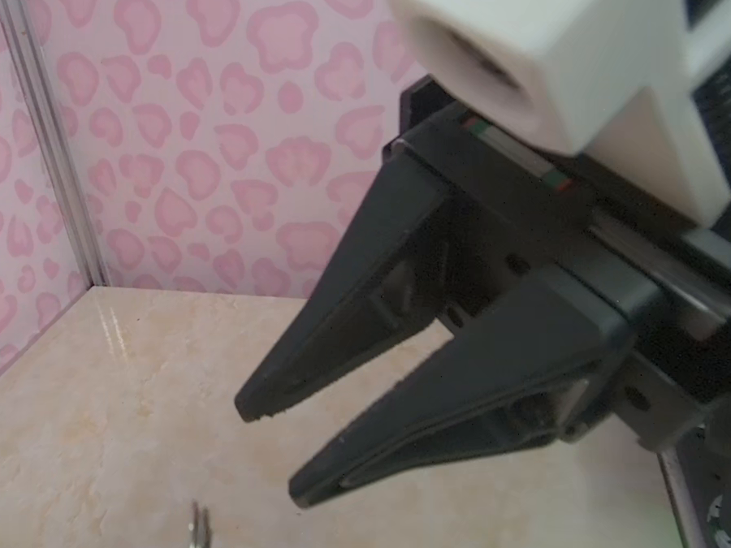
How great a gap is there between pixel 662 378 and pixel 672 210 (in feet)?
0.119

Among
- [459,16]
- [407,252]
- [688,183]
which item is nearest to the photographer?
[459,16]

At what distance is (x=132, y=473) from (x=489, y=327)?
47.1 cm

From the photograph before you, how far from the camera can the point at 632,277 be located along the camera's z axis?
5.40 inches

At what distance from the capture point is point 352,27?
2.132ft

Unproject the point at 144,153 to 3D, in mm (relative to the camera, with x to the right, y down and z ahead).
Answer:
(-323, -168, 752)

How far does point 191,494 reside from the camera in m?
0.481

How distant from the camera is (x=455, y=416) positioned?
0.448ft

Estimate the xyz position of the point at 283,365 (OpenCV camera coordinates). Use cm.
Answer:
(-2.3, 2.3, 14.9)

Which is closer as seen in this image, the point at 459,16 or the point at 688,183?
the point at 459,16

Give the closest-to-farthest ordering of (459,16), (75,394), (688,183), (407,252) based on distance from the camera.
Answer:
(459,16)
(688,183)
(407,252)
(75,394)

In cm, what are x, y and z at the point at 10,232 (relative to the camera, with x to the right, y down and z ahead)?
(-50.4, -5.7, 67.9)

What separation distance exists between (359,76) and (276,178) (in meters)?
0.162

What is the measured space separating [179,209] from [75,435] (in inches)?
14.37

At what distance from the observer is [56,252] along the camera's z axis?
0.770 metres

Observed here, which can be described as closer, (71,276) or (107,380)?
(107,380)

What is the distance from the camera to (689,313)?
0.139 metres

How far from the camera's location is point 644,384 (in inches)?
6.28

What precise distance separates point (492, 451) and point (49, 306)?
77.8 cm

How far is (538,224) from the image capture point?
14.5cm

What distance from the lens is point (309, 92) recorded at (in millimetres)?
689

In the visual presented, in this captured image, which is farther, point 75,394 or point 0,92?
point 0,92

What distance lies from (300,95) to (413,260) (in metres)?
0.577
